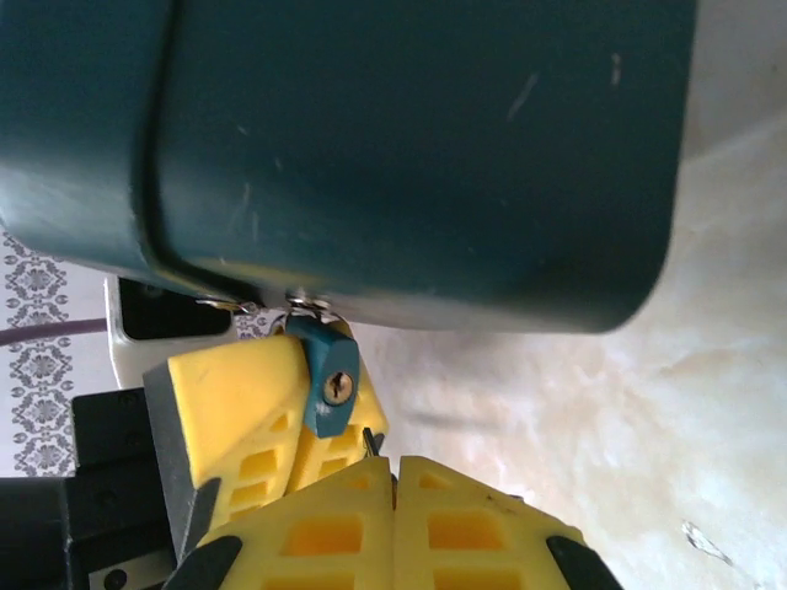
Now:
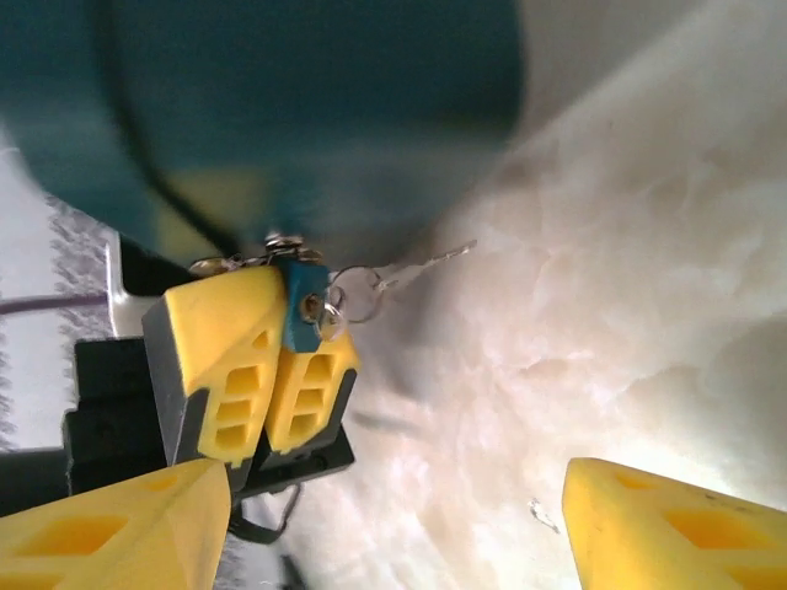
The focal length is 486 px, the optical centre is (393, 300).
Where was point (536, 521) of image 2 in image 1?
[696, 551]
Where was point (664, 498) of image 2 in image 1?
on the gripper
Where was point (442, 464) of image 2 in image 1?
[553, 491]
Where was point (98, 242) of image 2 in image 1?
hidden
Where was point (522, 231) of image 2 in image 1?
hidden
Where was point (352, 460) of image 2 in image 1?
hidden
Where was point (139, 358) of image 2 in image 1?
moved
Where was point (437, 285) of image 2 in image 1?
hidden
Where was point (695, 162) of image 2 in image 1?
out of view
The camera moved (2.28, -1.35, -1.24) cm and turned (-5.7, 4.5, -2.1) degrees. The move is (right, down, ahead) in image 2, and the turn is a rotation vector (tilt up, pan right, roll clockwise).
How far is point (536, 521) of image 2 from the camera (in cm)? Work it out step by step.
Same point in image 1: (696, 551)
Lens distortion: small
With the camera's turn undone = (696, 551) rotated by (5.7, -4.5, 2.1) degrees = (626, 493)
Disparity in x = 626 - 536 = 90 px
Pixels from centre = 626 - 393 = 233 px
Depth = (focal length * move right - pixels from centre * move ahead) / disparity = (486 * 2.28 - 233 * (-1.24)) / 90 = (1108.08 - (-288.92)) / 90 = 1397 / 90 = 15.5 cm
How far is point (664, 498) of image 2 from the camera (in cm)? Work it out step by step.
Same point in image 1: it moves with the camera, so can't triangulate
Depth by eye ~ 7.3 cm
